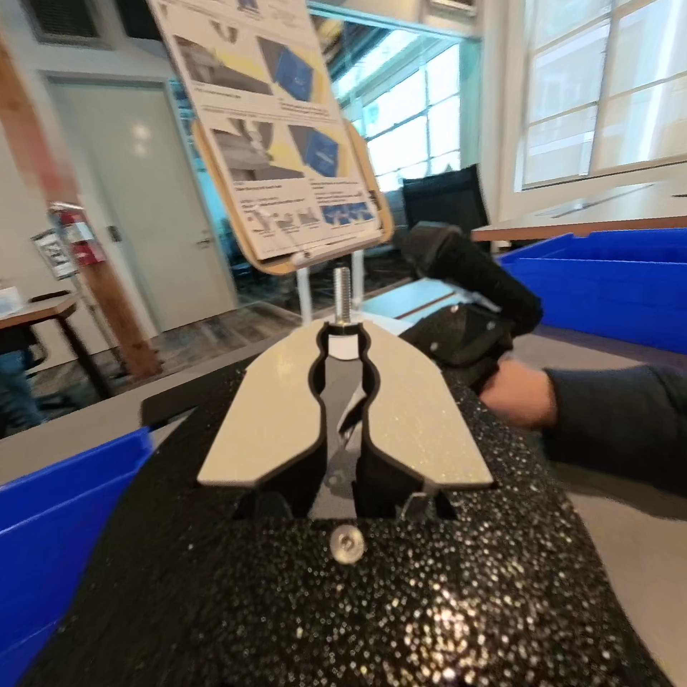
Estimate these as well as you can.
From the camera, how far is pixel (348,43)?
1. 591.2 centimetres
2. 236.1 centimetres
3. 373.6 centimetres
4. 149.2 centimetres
3
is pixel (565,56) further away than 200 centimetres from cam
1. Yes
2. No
1
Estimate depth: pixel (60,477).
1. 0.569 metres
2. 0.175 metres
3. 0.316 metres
2
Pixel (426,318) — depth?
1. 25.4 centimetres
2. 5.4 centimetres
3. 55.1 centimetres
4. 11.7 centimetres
1
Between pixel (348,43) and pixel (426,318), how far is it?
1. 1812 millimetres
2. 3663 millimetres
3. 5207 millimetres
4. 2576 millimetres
3
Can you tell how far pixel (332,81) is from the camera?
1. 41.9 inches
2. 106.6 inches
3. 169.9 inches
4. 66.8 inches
3
